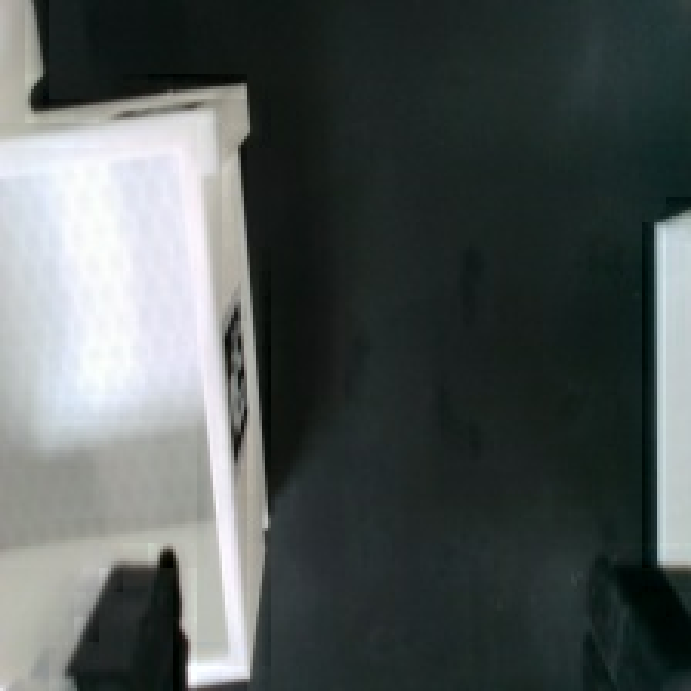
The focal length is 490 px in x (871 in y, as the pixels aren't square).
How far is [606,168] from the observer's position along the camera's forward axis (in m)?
0.153

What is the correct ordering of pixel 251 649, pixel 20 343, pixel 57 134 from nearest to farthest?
1. pixel 57 134
2. pixel 251 649
3. pixel 20 343

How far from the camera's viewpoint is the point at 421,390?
0.165 m

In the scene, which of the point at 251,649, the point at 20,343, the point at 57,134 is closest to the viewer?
the point at 57,134

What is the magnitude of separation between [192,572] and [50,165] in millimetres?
81

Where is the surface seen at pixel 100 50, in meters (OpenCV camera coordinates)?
(-0.072, -0.047, 0.141)

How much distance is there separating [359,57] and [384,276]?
39mm

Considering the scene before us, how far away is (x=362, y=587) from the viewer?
0.180 metres

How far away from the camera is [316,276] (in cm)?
15.6

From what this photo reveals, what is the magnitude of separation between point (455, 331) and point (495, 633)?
0.235 feet

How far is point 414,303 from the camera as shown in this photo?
15.9 cm

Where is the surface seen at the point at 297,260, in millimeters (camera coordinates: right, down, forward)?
(-17, -14, 155)

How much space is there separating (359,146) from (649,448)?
0.390ft

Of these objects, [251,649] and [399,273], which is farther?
[399,273]

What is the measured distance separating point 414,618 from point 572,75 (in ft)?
0.386

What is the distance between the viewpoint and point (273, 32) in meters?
0.142

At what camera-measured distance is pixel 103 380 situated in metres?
0.160

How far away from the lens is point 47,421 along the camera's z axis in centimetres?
16.1

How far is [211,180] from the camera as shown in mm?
116

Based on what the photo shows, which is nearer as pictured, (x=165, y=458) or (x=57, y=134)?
(x=57, y=134)

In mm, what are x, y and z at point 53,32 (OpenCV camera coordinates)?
(-85, -49, 139)

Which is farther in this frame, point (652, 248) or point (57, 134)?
point (652, 248)

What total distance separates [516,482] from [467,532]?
0.020 meters
